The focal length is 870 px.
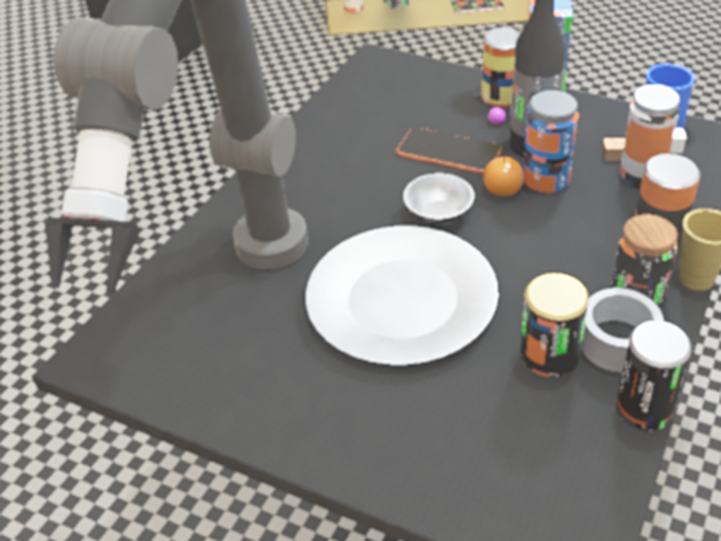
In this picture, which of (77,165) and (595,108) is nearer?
(77,165)

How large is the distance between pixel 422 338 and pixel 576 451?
0.242 m

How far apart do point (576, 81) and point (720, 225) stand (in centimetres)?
175.2

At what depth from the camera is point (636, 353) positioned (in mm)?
918

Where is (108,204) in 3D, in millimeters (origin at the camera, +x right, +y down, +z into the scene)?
(-231, -61, 823)

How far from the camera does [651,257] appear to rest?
1.059 metres

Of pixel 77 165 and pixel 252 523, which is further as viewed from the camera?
pixel 252 523

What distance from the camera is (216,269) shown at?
1232mm

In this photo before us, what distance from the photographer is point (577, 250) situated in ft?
3.967

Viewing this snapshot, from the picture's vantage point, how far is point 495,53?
1.402 m

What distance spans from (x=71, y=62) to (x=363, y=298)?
494 millimetres

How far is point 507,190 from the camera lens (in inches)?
50.24

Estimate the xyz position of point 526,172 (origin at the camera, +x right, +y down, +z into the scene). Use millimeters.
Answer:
(251, -149, 1298)

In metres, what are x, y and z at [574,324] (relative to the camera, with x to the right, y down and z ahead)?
(0.246, 0.063, 0.988)

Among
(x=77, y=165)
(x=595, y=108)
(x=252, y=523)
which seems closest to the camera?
(x=77, y=165)

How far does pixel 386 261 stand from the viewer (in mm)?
1215

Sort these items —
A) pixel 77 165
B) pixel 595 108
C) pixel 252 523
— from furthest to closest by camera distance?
pixel 252 523
pixel 595 108
pixel 77 165

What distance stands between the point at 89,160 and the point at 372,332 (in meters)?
0.438

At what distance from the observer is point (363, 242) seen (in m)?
1.230

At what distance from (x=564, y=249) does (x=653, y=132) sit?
21.5 centimetres

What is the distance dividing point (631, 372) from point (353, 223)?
0.495 meters

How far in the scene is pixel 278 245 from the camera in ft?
3.961
